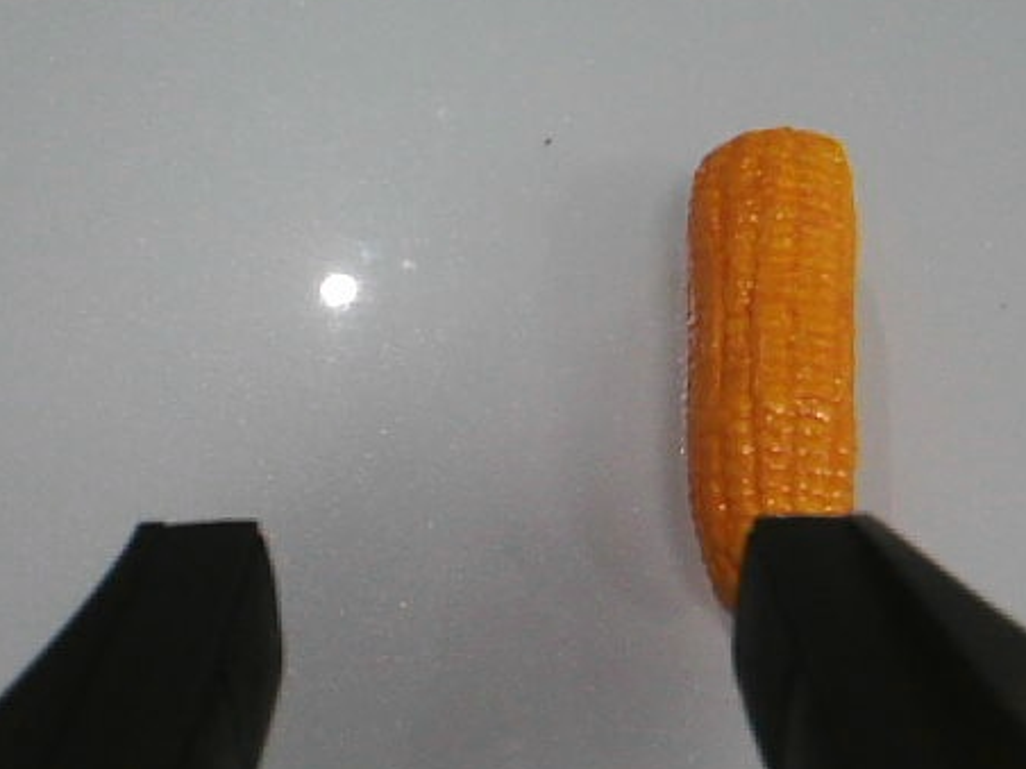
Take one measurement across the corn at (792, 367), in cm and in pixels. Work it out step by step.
Actual span ≈ 4.1 cm
Edge pixels: (686, 366), (856, 368)
Span in pixels = sqrt((856 - 686)^2 + (368 - 366)^2) = 170 px
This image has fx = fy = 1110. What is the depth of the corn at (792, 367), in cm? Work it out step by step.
Depth = focal length * actual span / span in pixels = 1110 * 4.1 / 170 = 26.8 cm
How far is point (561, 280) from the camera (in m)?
0.334
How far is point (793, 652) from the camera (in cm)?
9.6
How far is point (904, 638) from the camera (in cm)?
9.3
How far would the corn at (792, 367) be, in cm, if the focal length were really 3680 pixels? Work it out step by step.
Depth = focal length * actual span / span in pixels = 3680 * 4.1 / 170 = 88.8 cm
